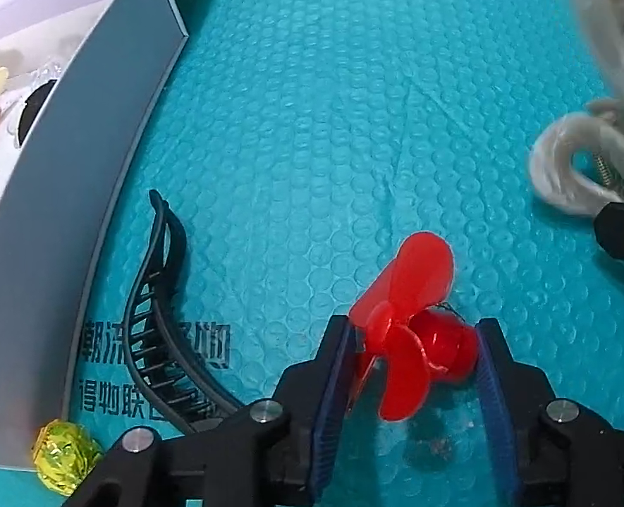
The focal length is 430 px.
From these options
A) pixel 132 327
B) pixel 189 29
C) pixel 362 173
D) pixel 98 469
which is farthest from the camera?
pixel 189 29

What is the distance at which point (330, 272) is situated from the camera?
0.141 metres

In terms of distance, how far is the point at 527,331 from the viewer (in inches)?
4.68

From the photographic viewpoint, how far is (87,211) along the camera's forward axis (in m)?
0.156

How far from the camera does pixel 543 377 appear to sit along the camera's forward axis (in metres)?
0.083

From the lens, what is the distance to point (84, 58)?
140 mm

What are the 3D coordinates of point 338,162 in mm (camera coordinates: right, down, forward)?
(9, -33, 156)

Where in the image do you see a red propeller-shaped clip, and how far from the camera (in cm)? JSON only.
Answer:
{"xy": [411, 336], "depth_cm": 10.0}

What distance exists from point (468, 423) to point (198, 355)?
0.088 m

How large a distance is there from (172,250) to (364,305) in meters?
0.075

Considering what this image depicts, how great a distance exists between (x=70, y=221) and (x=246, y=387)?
0.293 ft

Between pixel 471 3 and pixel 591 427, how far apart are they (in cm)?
19.1

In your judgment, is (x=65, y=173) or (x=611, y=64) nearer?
(x=611, y=64)

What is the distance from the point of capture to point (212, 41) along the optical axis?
0.203 m

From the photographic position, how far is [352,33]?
0.181 m

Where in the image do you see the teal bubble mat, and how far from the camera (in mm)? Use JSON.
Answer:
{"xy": [355, 78], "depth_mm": 170}

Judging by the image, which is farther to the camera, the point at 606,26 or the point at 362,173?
the point at 362,173

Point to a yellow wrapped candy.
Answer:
(62, 448)

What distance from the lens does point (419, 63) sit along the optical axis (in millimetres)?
166

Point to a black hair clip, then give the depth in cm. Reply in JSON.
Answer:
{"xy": [157, 304], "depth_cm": 13.3}

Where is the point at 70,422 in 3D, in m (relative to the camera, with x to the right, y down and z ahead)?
(-0.096, 0.064, 0.139)
